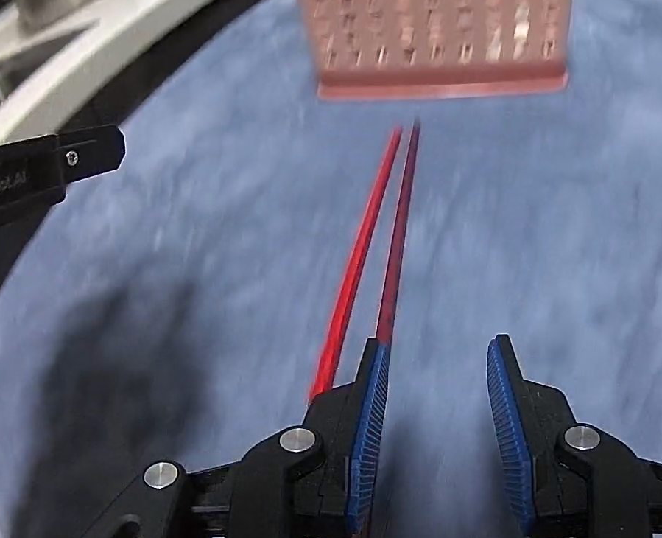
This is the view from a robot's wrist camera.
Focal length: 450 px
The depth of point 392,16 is 0.260 m.
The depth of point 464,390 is 0.178 m.
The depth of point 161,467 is 0.075 m.
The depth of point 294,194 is 0.274 m.
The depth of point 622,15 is 0.328 m.
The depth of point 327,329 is 0.213 m.
